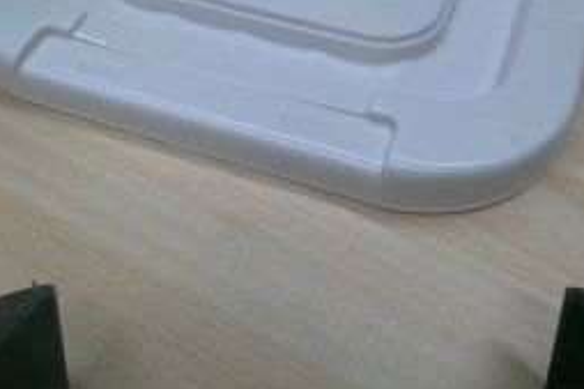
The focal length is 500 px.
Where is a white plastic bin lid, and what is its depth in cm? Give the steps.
Location: (392, 97)
Opposite edges: (37, 102), (575, 102)
Apparent span = 575 − 37 = 538 px
Real span ≈ 13.1 cm
Depth = focal length × real span ÷ apparent span = 500 × 13.1 ÷ 538 = 12.2 cm
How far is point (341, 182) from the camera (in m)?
0.11
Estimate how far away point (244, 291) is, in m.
0.11
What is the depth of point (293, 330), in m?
0.10
